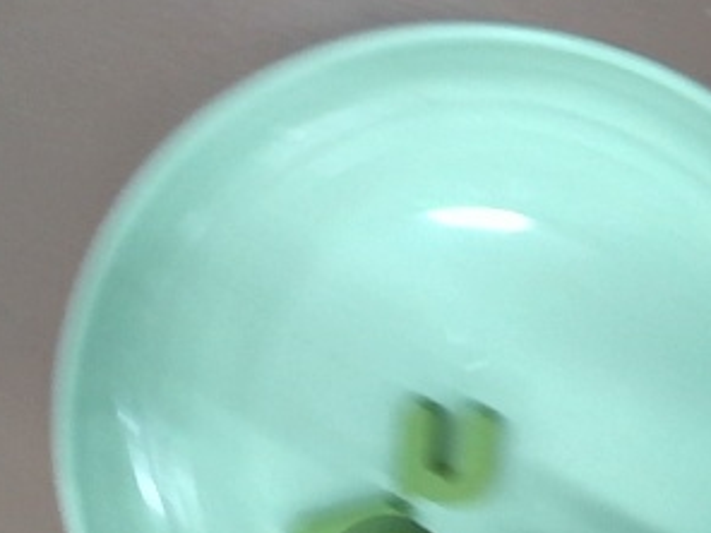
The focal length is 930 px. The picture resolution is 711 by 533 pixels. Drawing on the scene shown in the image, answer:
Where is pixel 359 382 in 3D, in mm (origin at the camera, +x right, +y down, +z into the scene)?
(1, 29, 229)

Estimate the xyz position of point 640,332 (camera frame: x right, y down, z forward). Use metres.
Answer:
(0.064, 0.015, 0.205)

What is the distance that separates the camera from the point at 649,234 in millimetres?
200

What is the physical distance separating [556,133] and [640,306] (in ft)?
0.141

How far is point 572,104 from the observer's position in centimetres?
19.7

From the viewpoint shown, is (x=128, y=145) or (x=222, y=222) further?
(x=128, y=145)

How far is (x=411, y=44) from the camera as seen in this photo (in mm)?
201

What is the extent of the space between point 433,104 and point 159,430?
0.109 metres

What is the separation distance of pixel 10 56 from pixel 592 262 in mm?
162

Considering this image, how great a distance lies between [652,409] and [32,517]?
17.8 centimetres

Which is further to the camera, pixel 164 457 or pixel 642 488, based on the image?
pixel 164 457

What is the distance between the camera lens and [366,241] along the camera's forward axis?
22.3cm

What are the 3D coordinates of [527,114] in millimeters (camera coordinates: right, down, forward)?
(37, -33, 202)

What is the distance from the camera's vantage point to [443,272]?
21.9 centimetres

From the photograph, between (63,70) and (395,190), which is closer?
(395,190)

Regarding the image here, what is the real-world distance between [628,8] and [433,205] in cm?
6.2

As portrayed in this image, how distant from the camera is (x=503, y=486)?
0.723ft

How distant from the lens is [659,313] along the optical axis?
0.664ft

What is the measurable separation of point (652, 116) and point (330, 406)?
0.104 metres

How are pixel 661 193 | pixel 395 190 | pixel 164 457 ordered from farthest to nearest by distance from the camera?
pixel 164 457
pixel 395 190
pixel 661 193

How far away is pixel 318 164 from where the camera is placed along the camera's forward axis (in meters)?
0.220

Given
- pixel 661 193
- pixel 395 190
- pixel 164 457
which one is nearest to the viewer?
pixel 661 193

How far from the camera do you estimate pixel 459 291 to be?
8.59 inches
